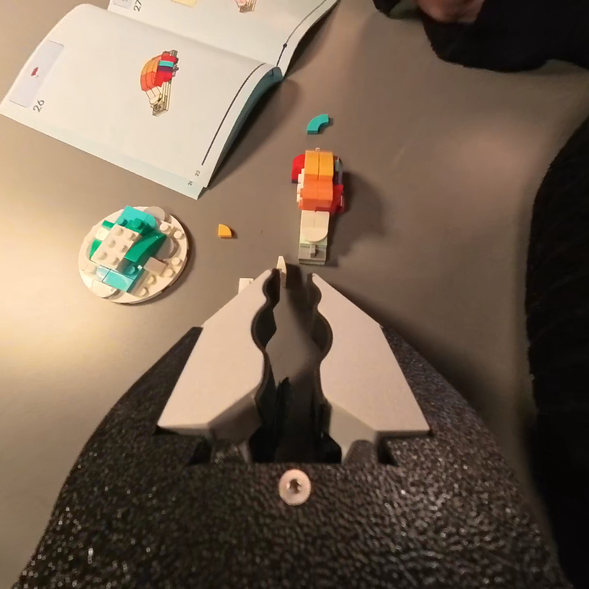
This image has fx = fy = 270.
Which of the spot at pixel (45, 347) and the spot at pixel (124, 123) is the camera farther from? Reply in plain English.
Answer:
Probably the spot at pixel (124, 123).
Not the pixel distance, the real one: how far is the spot at pixel (407, 227) from the spot at pixel (124, 123) in millimeters? Reply in plain English.
Answer:
roughly 207 millimeters
Can you tell how far the spot at pixel (407, 227) is from the camera in millimeters? Reply in plain English.
Answer:
172 millimeters.
Let me know the depth of the spot at pixel (341, 201). (in millimeters) Reply in plain English.
Answer:
It's about 161 millimeters away.
How far from the camera would you say the spot at pixel (130, 183) is in millimeters? Reply in plain English.
Answer:
The camera is 181 millimeters from the spot at pixel (130, 183).
Taking depth into account, what's the distance between the spot at pixel (343, 139) and the spot at pixel (393, 436) in millimeters? Reply in plain English.
Answer:
Around 197 millimeters, point to point.
